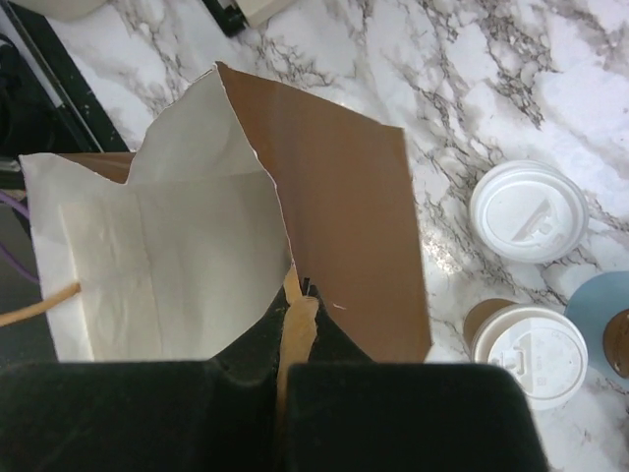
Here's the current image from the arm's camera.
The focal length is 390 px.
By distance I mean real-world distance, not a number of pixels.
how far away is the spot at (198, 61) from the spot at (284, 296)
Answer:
~38 centimeters.
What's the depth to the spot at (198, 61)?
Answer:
~42 centimeters.
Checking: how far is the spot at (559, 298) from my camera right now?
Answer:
~40 centimeters.
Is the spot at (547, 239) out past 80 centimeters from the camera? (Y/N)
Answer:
N.
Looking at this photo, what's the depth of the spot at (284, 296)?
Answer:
~13 centimeters.
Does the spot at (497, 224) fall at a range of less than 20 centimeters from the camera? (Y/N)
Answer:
N.
